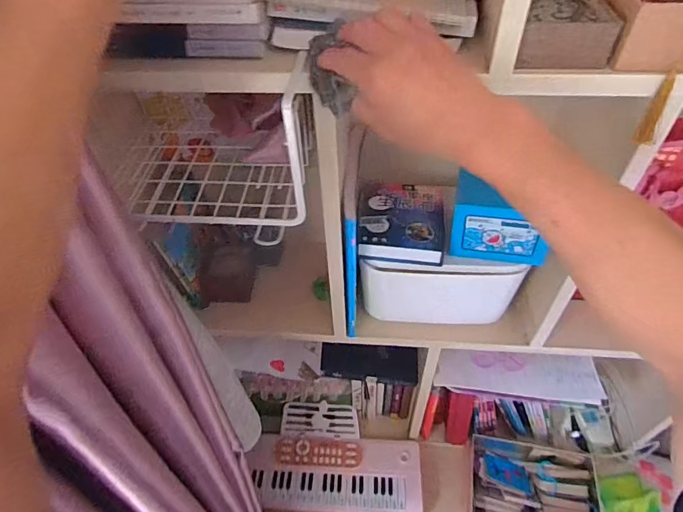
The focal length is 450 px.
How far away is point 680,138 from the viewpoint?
59.0cm

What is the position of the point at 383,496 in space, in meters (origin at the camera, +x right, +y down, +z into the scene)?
(0.090, 0.513, 0.961)

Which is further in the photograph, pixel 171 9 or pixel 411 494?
pixel 411 494

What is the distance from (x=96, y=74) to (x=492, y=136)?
0.238 metres

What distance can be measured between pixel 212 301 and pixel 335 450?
0.487 metres

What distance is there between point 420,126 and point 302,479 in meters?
0.895

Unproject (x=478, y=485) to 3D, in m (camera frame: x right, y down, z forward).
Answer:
(0.287, 0.481, 0.943)

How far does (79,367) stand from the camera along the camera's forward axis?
1.103 ft

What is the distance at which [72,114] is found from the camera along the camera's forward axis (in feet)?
0.710

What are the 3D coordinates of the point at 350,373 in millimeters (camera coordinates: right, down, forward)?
(18, 233, 888)

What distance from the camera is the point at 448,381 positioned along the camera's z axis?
2.684ft

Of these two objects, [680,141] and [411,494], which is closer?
[680,141]

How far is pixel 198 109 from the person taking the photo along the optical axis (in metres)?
0.662

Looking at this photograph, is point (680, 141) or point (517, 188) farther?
point (680, 141)

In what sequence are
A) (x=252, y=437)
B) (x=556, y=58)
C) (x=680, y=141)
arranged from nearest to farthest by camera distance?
(x=556, y=58), (x=680, y=141), (x=252, y=437)

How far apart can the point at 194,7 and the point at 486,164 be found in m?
0.279

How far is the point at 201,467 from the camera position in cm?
53.9

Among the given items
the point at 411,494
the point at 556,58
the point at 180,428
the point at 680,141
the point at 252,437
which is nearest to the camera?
the point at 556,58

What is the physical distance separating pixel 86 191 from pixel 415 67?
24.5 cm

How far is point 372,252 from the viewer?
0.605 m

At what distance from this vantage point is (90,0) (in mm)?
212

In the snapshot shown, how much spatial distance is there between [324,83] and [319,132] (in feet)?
0.195

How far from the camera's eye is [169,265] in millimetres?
659
